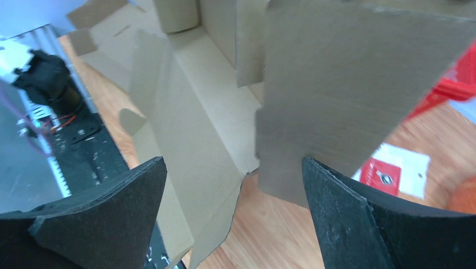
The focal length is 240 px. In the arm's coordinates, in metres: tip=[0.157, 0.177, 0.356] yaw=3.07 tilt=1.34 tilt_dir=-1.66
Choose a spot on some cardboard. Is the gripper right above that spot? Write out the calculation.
Cardboard: at (193, 130)
Going straight down, the gripper lands at: (227, 223)
Error right in the image: about -0.047 m
Error up in the image: about 0.100 m
Image right, in the arm's axes = (cos(yaw), sin(yaw)) = (cos(3.07), sin(3.07)) = (-0.997, 0.072)
Image up, in the arm's axes = (-sin(yaw), cos(yaw)) = (-0.072, -0.997)
Move = error right * image right + error up * image up = -0.047 * (-0.997, 0.072) + 0.100 * (-0.072, -0.997) = (0.040, -0.103) m
Goal = tip + move = (0.157, 0.177) + (0.040, -0.103) = (0.197, 0.074) m
Distance to move = sqrt(0.040^2 + (-0.103)^2) = 0.110 m
Lined up (within 0.02 m)? 0.110 >= 0.02, so no
